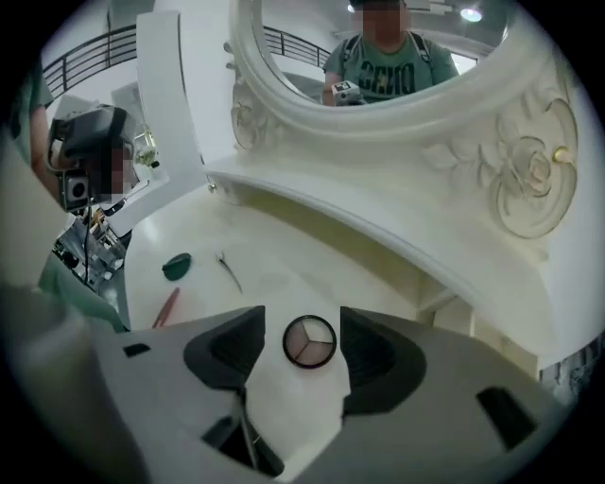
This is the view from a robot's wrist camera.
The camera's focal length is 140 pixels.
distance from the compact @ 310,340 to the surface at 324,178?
~19.7 cm
